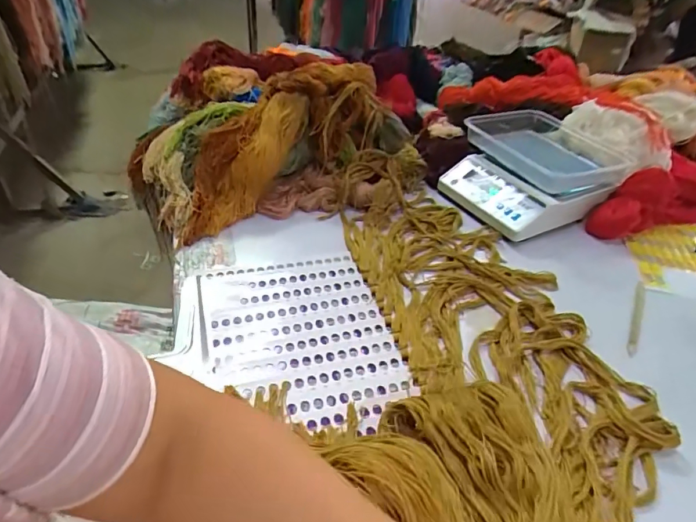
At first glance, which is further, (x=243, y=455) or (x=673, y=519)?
(x=673, y=519)

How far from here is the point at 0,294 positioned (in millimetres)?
206

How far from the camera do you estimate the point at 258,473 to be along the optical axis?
0.905 feet

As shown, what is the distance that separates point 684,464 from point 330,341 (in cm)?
36.8

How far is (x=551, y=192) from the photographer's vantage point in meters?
0.681

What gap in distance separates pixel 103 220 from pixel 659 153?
5.444ft

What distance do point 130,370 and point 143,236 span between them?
1443 mm

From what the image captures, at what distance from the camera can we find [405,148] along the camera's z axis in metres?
0.807

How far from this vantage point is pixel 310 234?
0.684 meters

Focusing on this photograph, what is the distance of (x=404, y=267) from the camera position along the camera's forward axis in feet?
2.027

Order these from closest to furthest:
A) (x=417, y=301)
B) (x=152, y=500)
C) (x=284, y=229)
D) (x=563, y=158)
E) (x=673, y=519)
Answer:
(x=152, y=500) < (x=673, y=519) < (x=417, y=301) < (x=284, y=229) < (x=563, y=158)

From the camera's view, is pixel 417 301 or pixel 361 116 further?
pixel 361 116

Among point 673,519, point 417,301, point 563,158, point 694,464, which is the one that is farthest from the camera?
point 563,158

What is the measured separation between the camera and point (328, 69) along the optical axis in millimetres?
767

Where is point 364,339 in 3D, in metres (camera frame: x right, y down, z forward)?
(0.019, 0.092, 0.523)

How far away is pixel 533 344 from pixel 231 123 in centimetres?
54.1

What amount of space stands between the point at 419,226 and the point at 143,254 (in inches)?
45.46

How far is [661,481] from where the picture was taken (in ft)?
1.361

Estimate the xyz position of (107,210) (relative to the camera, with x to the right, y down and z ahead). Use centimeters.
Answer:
(-88.9, -18.6, 165.6)

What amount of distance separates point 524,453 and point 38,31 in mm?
2073

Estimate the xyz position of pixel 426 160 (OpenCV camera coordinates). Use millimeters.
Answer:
(140, -180, 801)

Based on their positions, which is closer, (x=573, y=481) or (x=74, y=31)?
(x=573, y=481)

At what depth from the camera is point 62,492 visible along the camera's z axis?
23.5 cm
